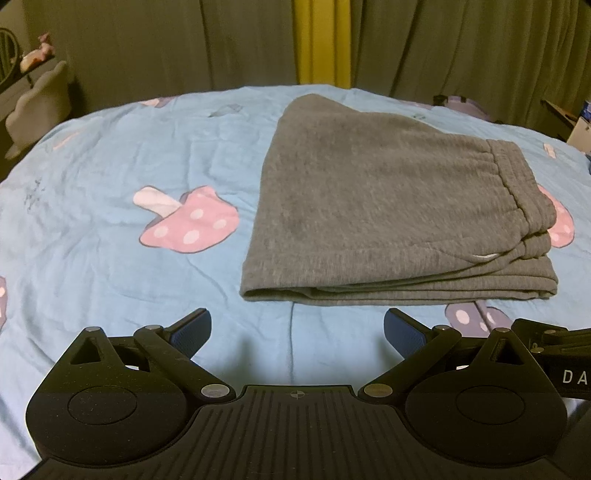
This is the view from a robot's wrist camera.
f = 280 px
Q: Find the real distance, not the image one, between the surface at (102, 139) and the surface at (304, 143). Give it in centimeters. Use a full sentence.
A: The vector from the surface at (102, 139) to the surface at (304, 143) has a length of 44.3 centimeters.
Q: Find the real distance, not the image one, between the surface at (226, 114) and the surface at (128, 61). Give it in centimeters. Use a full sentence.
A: The vector from the surface at (226, 114) to the surface at (128, 61) has a length of 109.0 centimeters.
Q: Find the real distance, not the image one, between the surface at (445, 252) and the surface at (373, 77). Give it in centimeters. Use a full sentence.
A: The vector from the surface at (445, 252) to the surface at (373, 77) has a length of 110.3 centimeters.
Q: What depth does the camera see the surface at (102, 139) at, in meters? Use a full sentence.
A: From where the picture was taken, the surface at (102, 139) is about 0.428 meters away.
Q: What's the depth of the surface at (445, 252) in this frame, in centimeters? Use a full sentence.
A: From the viewpoint of this photo, the surface at (445, 252) is 21.2 centimeters away.
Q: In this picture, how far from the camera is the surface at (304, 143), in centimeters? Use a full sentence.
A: The range from the camera to the surface at (304, 143) is 29.6 centimeters.
